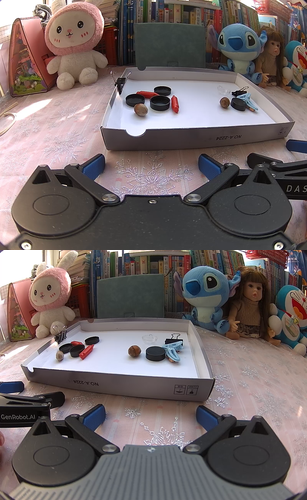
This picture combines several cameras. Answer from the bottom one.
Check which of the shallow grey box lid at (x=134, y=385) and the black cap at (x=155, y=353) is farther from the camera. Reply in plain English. Given the shallow grey box lid at (x=134, y=385) and the black cap at (x=155, y=353), the farther one from the lens is the black cap.
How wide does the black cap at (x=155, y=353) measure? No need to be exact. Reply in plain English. Measured across, the black cap at (x=155, y=353) comes to 32 millimetres.
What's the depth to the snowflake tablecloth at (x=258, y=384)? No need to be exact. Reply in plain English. The estimated depth of the snowflake tablecloth at (x=258, y=384) from the camera is 188 millimetres.
